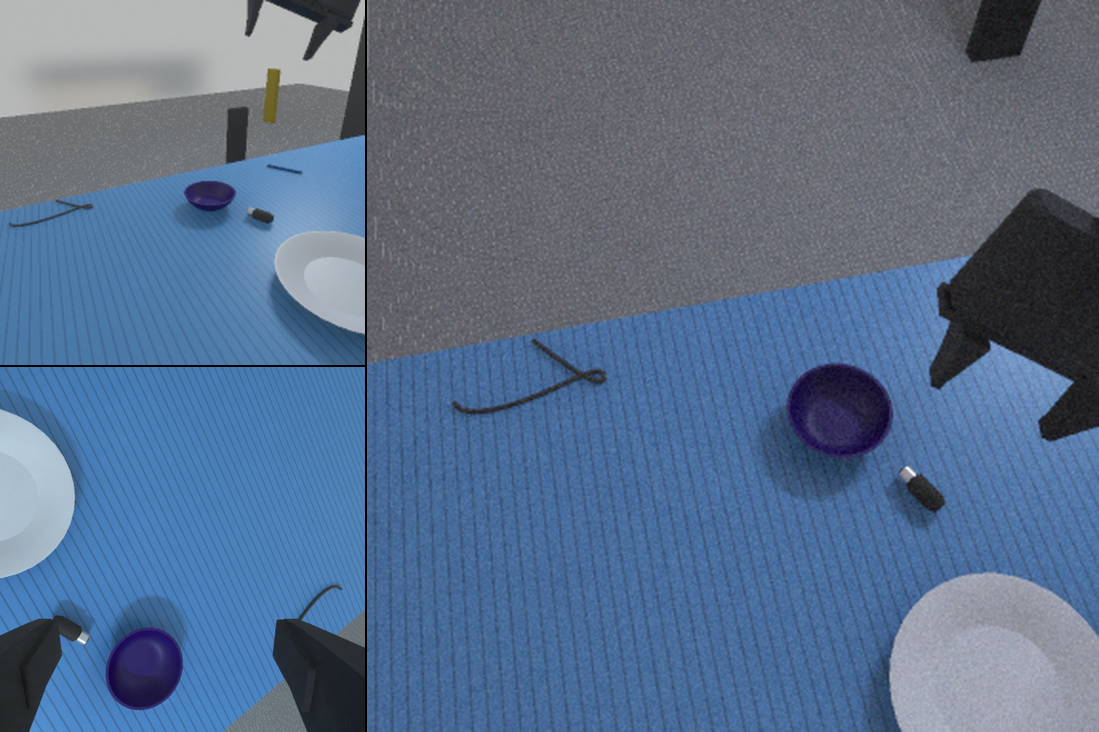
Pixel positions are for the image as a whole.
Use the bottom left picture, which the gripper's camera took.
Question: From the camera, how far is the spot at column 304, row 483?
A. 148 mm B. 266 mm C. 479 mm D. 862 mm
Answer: C

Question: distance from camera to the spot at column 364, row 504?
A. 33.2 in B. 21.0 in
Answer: B

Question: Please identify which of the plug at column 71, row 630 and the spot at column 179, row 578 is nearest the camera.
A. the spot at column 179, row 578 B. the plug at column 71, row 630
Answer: B

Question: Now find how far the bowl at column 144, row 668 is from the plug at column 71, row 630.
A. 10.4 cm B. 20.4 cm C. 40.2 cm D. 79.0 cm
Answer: A

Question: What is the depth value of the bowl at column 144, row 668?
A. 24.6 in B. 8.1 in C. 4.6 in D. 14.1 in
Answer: D

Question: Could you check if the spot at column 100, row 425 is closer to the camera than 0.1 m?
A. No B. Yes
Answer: A

